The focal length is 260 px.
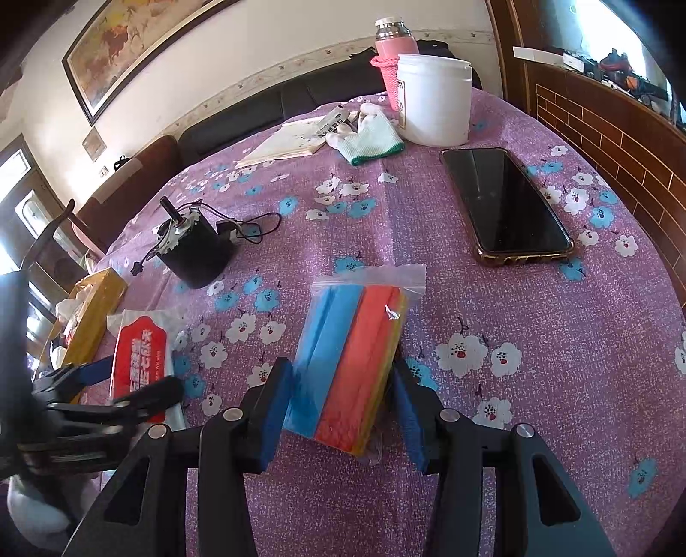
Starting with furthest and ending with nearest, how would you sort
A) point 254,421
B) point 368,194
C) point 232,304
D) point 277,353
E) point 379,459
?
point 368,194, point 232,304, point 277,353, point 379,459, point 254,421

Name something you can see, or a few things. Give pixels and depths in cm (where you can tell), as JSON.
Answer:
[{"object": "phone", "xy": [506, 202], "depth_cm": 16.3}, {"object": "white tub", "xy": [433, 99], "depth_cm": 19.9}, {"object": "pink bottle", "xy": [390, 52]}, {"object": "green-cuffed glove", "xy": [369, 137], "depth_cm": 25.3}]

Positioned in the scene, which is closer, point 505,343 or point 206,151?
point 505,343

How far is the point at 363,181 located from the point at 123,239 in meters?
0.586

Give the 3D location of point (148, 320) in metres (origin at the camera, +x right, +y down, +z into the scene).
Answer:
(-0.142, 0.019, 0.160)

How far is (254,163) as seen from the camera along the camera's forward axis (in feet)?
1.310

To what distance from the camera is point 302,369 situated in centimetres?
11.7

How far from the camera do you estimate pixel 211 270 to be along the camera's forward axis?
0.725 feet

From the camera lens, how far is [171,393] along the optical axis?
130mm

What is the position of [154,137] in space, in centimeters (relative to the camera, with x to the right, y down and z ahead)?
(-145.0, -124.5, 141.1)

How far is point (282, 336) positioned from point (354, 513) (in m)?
0.110

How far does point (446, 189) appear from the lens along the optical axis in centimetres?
20.1

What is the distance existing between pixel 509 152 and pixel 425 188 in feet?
0.383

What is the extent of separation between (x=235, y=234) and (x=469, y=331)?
21.0 cm

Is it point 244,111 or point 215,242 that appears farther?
point 244,111

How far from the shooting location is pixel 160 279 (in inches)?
10.47

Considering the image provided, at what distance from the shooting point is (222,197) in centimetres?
34.7

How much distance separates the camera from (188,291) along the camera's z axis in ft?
0.753
